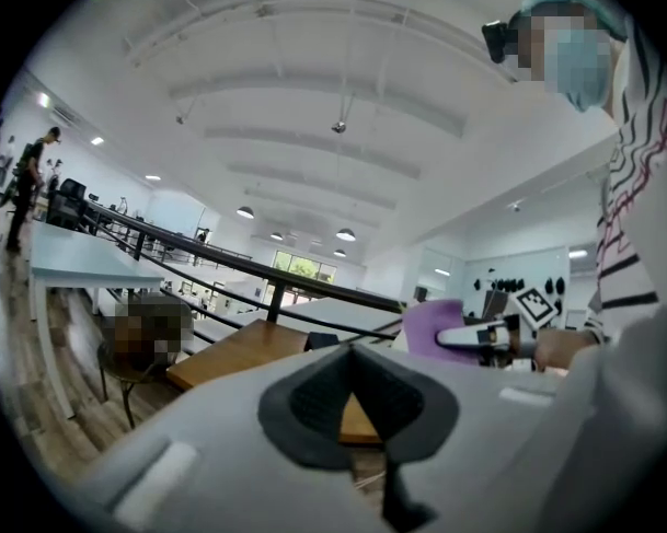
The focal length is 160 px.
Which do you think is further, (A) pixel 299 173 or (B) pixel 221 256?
(A) pixel 299 173

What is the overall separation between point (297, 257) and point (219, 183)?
13.009ft

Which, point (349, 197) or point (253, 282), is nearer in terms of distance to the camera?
point (349, 197)

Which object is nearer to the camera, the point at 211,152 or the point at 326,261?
the point at 211,152

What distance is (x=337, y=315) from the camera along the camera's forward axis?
8.206ft

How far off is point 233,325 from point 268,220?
6.326m

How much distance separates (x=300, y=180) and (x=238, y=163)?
212.6 centimetres

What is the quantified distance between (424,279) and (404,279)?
0.700m

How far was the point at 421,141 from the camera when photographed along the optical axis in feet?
8.598

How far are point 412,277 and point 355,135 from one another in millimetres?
3549

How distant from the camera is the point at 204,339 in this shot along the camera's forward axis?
43.84 inches

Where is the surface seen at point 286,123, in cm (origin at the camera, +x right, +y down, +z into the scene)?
(-110.0, -318.4, 294.8)

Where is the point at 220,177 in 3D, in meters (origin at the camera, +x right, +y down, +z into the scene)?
(-3.850, -2.970, 4.658)

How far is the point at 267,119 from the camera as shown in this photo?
2891 mm

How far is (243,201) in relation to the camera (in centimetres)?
577.6

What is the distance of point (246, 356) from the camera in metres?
0.573

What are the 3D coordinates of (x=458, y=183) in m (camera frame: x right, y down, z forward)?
(2.015, -1.371, 2.102)

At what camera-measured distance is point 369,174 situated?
3.954m

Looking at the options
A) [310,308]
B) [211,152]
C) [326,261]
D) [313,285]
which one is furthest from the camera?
[326,261]

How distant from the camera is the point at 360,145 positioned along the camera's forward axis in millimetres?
3216

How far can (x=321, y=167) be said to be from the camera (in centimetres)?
415.6

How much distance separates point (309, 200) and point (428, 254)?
169.76 inches

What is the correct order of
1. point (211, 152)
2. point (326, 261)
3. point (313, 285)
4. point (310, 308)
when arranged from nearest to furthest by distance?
point (313, 285) → point (310, 308) → point (211, 152) → point (326, 261)
